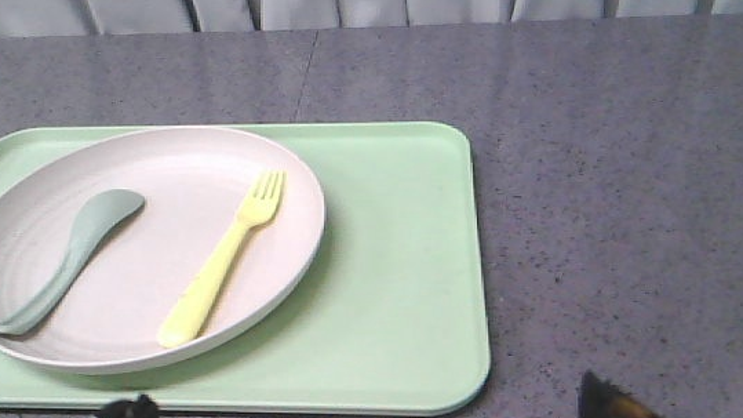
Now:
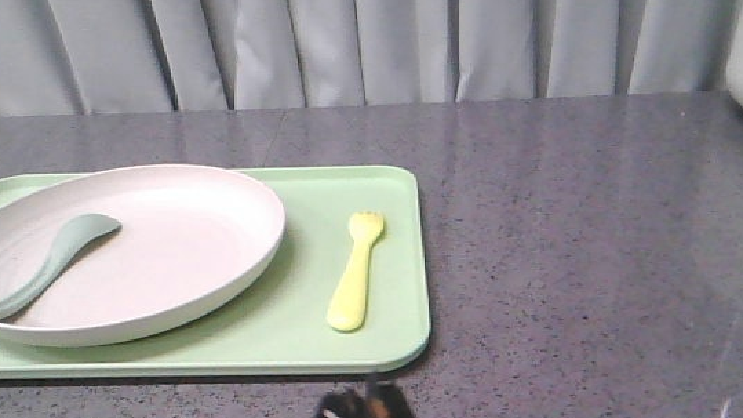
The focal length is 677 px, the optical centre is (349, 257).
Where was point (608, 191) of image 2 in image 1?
[689, 157]
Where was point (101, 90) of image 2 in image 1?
[113, 8]
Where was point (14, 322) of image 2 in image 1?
[37, 335]
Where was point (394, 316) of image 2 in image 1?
[448, 334]
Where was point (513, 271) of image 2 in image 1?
[580, 271]
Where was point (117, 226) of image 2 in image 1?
[142, 203]
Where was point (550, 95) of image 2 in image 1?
[621, 14]
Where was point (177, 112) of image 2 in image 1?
[197, 34]
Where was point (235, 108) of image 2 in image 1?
[261, 28]
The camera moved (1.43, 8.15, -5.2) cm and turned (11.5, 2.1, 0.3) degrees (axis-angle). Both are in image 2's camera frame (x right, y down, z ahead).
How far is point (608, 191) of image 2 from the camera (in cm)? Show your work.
Same point in image 1: (689, 157)
Lens distortion: small
Corrected for the turn = (689, 157) rotated by (-11.5, -2.1, -0.3) degrees = (655, 293)
Parallax in y = 293 − 191 = 102 px
Pixels from centre = 293 − 257 = 36 px
Depth = (focal length × move down − pixels from centre × move ahead) / parallax = (677 × 8.15 − 36 × (-5.2)) / 102 = (5517.55 − (-187.2)) / 102 = 5704.75 / 102 = 55.9 cm
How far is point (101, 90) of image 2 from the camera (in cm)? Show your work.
Same point in image 1: (113, 8)
Lens distortion: small
Corrected for the turn = (113, 8) rotated by (-11.5, -2.1, -0.3) degrees = (97, 153)
Parallax in y = 153 − 90 = 63 px
Pixels from centre = 153 − 257 = -104 px
Depth = (focal length × move down − pixels from centre × move ahead) / parallax = (677 × 8.15 − (-104) × (-5.2)) / 63 = (5517.55 − 540.8) / 63 = 4976.75 / 63 = 79.0 cm
